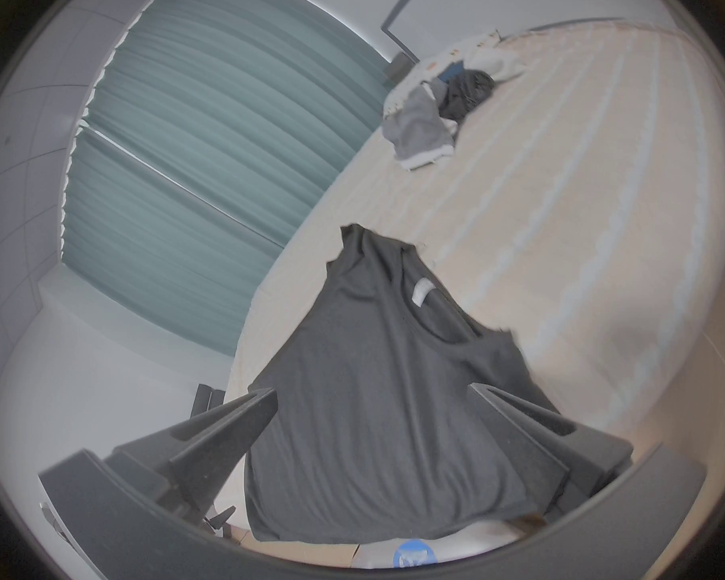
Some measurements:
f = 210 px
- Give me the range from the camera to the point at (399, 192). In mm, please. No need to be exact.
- It's 417 millimeters away.
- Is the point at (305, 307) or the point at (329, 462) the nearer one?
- Closer: the point at (329, 462)
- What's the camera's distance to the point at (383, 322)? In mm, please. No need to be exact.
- The depth is 268 millimeters.
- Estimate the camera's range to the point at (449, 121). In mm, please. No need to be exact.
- Roughly 337 millimeters from the viewpoint.
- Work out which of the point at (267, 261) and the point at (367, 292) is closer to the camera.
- The point at (367, 292) sits closer.
